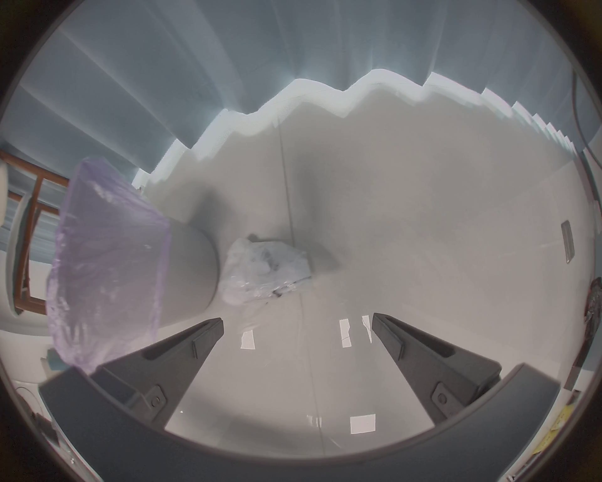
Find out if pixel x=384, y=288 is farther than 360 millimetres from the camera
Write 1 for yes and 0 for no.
0

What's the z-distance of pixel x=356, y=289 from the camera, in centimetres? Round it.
~21 centimetres

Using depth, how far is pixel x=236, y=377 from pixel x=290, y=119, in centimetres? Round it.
~51 centimetres

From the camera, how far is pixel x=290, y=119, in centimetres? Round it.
~29 centimetres

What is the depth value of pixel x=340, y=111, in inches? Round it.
~10 inches

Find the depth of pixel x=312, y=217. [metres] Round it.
~0.24 metres

